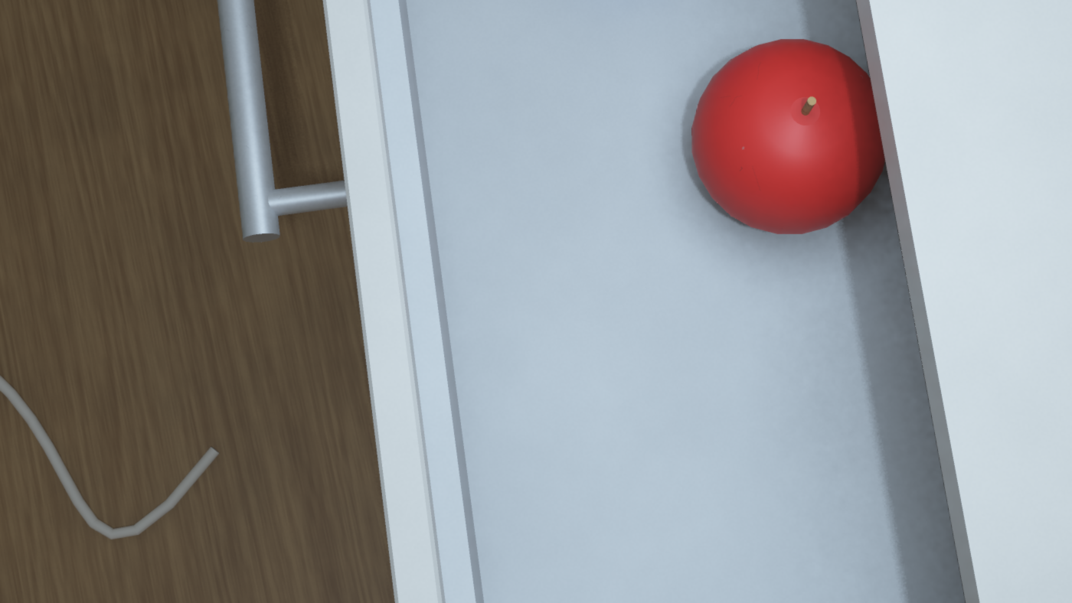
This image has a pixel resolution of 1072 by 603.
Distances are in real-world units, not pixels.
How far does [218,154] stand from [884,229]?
1.451 ft

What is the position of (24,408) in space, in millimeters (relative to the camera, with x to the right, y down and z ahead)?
(-269, 56, 793)

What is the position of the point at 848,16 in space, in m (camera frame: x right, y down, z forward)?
(0.104, -0.095, 0.501)

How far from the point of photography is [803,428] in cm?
47.8

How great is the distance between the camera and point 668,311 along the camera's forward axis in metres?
0.484

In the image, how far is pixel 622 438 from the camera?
1.566 ft

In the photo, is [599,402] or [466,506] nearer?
[466,506]

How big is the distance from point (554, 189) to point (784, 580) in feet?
0.473

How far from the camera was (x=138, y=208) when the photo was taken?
0.816 metres

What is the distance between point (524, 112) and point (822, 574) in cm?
17.6

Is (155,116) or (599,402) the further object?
(155,116)

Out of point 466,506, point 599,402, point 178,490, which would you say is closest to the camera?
point 466,506

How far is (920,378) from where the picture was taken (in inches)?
18.94

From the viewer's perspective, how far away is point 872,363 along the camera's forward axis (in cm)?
48.2

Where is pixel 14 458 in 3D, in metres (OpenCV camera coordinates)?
(-0.274, 0.083, 0.793)

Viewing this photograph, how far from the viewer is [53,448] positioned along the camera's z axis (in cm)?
79.0

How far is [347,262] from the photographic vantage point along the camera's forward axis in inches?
31.97

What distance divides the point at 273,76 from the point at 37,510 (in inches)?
10.38

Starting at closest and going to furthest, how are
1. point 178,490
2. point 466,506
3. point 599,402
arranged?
point 466,506 < point 599,402 < point 178,490

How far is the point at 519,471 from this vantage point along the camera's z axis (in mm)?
475

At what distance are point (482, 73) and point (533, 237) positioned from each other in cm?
5.8

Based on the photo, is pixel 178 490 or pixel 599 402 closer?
pixel 599 402

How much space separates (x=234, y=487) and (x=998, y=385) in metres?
0.500
